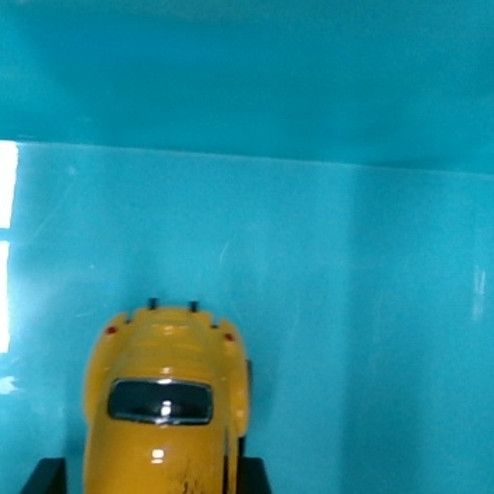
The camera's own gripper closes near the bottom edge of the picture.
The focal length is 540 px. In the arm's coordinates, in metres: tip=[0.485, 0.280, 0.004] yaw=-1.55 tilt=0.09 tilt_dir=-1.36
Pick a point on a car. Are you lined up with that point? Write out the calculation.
Car: at (160, 430)
Where the gripper would land: (150, 485)
Offset right in the image ≈ 0.003 m
Offset up in the image ≈ 0.028 m
Image right, in the arm's axes = (cos(yaw), sin(yaw)) = (cos(-1.55), sin(-1.55)) = (0.021, -1.000)
Image up, in the arm's axes = (-sin(yaw), cos(yaw)) = (1.000, 0.021)
Move = offset right * image right + offset up * image up = 0.003 * (0.021, -1.000) + 0.028 * (1.000, 0.021) = (0.028, -0.002) m
Goal = tip + move = (0.485, 0.280) + (0.028, -0.002) = (0.513, 0.278) m
Length of the move = sqrt(0.028^2 + (-0.002)^2) = 0.028 m
Lined up (within 0.02 m)? 0.028 >= 0.02, so no
